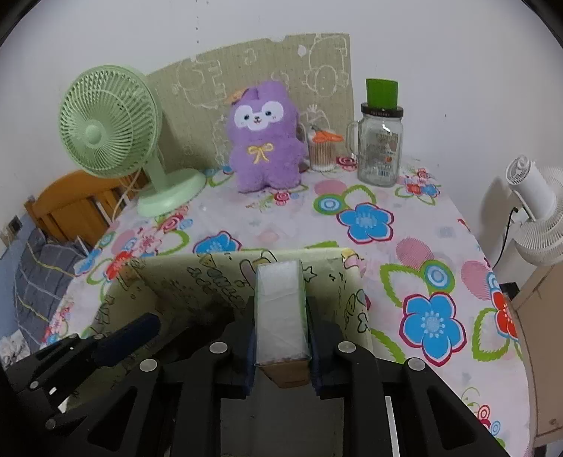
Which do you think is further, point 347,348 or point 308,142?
point 308,142

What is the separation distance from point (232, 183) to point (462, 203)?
24.94 inches

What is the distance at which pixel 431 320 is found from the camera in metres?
0.18

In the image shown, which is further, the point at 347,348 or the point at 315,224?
the point at 315,224

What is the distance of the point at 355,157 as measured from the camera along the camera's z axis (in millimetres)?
482

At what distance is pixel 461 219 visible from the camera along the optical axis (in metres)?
0.29

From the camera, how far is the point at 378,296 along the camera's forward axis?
0.22m

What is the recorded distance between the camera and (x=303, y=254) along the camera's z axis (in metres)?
0.15

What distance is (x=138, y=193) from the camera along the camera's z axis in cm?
52.4

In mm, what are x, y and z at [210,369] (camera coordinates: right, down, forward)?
(-23, 45, 62)

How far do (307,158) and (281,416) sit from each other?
42.1cm

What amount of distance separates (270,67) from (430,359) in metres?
0.53

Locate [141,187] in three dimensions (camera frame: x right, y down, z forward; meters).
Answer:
(-0.394, -0.122, 0.557)

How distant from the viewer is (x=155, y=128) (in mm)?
305

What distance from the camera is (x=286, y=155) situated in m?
0.38

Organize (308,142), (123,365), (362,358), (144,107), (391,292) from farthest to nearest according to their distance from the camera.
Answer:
1. (308,142)
2. (144,107)
3. (391,292)
4. (123,365)
5. (362,358)

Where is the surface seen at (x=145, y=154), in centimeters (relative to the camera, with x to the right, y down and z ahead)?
(-23.0, -13.2, 33.0)

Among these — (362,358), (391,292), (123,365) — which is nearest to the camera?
(362,358)

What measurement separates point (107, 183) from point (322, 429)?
2.520ft

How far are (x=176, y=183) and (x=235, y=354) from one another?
18.23 inches

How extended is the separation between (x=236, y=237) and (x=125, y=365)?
8.99 inches

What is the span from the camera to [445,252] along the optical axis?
248 mm

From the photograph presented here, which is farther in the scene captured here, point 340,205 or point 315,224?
point 340,205
